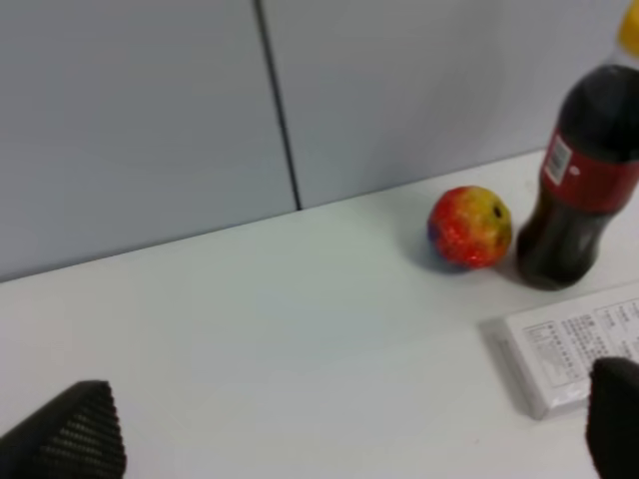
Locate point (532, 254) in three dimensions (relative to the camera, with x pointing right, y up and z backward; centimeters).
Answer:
(16.9, -1.5, -48.4)

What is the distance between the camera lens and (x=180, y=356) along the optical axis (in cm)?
47.4

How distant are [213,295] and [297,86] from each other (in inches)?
7.37

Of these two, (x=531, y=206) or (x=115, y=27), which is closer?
(x=115, y=27)

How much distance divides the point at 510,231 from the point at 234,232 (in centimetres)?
23.7

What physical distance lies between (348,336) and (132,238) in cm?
20.7

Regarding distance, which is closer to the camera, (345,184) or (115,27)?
(115,27)

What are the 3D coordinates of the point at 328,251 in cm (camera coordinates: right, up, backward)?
(0.9, -1.4, -53.0)

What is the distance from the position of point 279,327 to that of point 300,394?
59mm

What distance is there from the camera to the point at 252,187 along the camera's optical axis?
1.678ft

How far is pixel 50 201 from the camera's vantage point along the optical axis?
1.549ft

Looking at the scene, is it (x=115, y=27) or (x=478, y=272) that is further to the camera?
(x=478, y=272)

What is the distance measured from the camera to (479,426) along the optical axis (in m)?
0.43

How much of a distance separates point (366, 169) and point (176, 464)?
0.28 m

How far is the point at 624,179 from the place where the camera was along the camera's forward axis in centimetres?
38.7

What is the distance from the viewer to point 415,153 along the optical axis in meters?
0.53

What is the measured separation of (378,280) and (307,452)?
0.502ft

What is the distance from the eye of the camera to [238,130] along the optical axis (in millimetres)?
457

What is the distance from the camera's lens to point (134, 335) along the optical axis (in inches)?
19.18

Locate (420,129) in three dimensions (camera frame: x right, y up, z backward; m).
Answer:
(0.084, 0.089, -0.505)

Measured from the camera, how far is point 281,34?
1.302 feet
